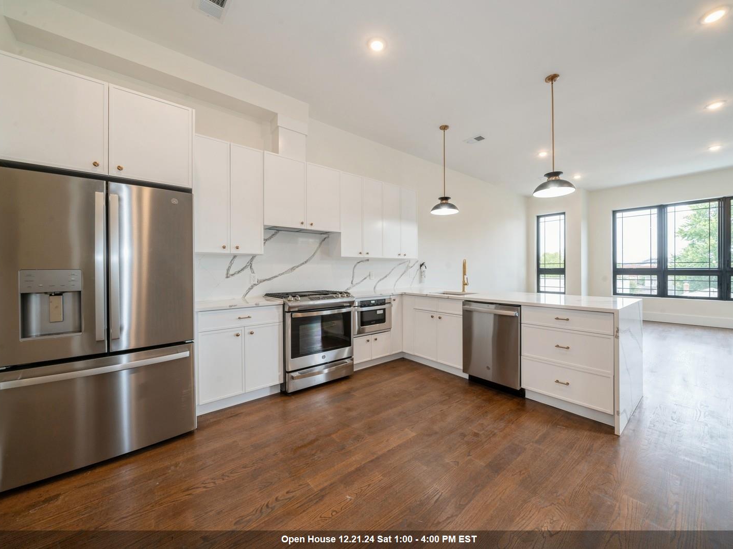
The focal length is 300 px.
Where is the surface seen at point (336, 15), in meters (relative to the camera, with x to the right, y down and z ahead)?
(-0.22, -1.93, 2.25)

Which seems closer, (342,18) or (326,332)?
(342,18)

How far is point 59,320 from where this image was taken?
192cm

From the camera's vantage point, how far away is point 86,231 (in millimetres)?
1952

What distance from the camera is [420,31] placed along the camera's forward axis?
2.35 metres

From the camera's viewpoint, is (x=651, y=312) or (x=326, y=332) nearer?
(x=326, y=332)

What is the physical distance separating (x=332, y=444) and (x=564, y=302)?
7.47 ft

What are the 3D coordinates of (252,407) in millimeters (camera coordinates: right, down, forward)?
(-1022, 1207, 2790)

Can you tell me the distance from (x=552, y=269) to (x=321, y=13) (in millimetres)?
7416

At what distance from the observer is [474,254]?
6143 millimetres

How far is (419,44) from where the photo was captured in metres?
2.49

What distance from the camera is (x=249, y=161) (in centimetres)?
299

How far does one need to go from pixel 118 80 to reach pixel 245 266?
191cm

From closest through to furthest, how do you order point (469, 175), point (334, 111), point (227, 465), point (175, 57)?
point (227, 465) → point (175, 57) → point (334, 111) → point (469, 175)

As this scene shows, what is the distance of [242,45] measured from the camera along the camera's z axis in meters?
2.62

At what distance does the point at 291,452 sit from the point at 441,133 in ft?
13.3

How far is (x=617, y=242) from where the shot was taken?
269 inches

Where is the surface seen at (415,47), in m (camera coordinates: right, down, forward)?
(0.42, -1.92, 2.52)

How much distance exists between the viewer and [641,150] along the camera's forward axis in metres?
4.54

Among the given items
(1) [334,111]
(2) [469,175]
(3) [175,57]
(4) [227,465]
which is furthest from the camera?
(2) [469,175]

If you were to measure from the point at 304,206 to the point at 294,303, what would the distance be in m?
1.11

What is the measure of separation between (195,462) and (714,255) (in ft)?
29.7
